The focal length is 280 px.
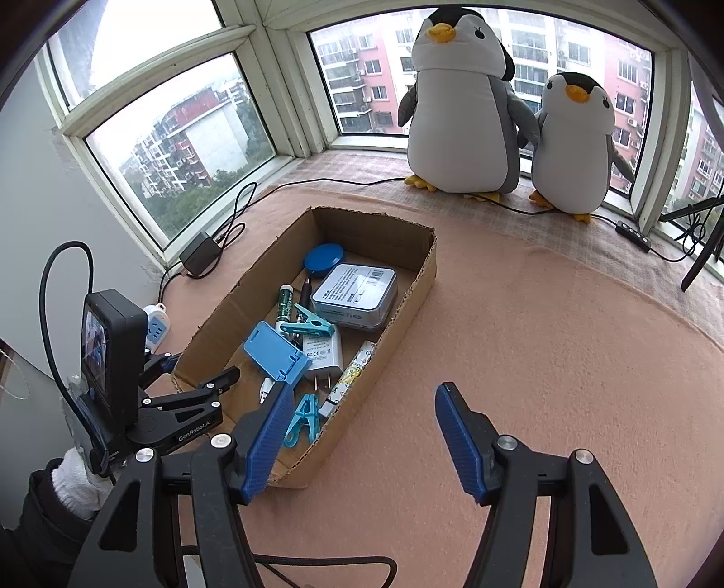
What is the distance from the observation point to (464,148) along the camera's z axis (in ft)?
1.025

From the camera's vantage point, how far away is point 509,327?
0.250m

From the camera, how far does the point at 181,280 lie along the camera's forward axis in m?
0.427

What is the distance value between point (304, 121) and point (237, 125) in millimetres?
153

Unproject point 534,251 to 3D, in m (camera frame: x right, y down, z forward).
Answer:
(0.212, -0.078, 0.294)

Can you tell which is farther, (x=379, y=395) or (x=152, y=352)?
(x=152, y=352)

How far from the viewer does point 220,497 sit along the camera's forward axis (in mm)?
51

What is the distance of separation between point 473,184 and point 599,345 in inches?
10.74

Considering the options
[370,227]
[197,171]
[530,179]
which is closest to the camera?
[370,227]

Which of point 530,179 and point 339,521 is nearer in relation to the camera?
point 339,521

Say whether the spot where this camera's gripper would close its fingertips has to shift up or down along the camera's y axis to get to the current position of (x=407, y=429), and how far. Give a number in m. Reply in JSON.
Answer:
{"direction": "down", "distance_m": 0.061}

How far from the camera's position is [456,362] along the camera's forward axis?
9.64 inches

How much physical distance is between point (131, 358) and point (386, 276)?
0.229 m

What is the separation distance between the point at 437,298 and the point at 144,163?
0.564m

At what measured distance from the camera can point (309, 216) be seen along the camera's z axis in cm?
32.5

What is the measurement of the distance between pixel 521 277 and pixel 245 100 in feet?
2.097

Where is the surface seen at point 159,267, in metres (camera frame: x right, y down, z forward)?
(-0.377, -0.087, 0.412)

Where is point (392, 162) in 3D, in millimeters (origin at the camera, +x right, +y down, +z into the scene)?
(58, -298, 488)

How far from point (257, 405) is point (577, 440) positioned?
1.002 feet

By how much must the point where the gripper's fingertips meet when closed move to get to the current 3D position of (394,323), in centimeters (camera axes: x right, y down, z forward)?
(2.3, -2.9, 8.5)

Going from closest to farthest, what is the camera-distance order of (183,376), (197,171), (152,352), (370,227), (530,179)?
(183,376) → (370,227) → (152,352) → (530,179) → (197,171)

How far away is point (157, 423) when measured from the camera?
0.152 m

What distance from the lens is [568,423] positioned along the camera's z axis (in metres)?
0.184

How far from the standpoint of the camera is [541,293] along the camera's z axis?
26.1 centimetres

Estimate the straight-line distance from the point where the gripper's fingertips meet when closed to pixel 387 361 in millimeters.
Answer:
126

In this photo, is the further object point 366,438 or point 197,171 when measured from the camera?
point 197,171

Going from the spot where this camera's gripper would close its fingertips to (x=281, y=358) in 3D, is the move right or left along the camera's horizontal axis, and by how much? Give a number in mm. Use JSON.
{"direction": "left", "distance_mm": 77}
